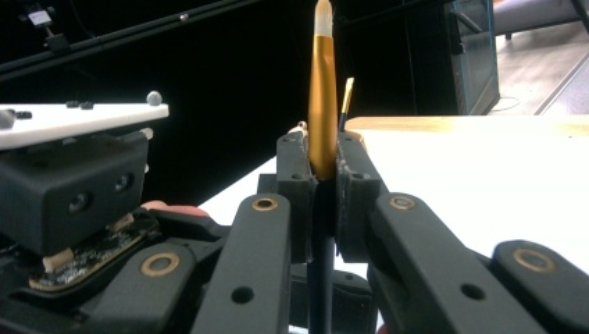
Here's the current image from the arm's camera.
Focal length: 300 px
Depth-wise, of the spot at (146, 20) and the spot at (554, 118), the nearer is the spot at (554, 118).
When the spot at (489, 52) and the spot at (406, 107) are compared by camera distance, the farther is the spot at (489, 52).
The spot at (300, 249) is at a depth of 86 mm.
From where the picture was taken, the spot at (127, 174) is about 136 mm away.
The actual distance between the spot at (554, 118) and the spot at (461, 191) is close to 214 mm.
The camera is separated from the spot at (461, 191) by 305 mm.
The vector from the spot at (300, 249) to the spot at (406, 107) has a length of 1442 mm.
